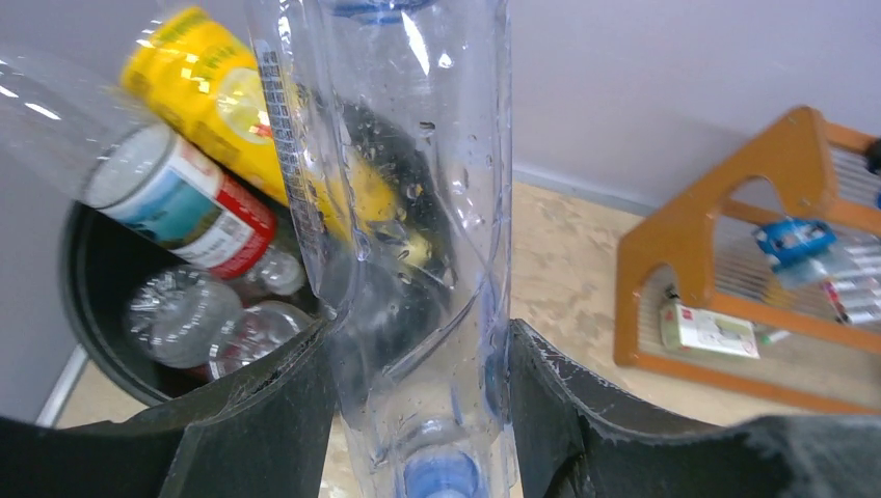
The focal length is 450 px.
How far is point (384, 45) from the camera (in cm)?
9.9
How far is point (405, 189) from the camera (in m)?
0.11
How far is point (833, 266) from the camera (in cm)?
44.5
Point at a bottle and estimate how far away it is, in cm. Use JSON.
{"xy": [78, 132], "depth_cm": 22.6}
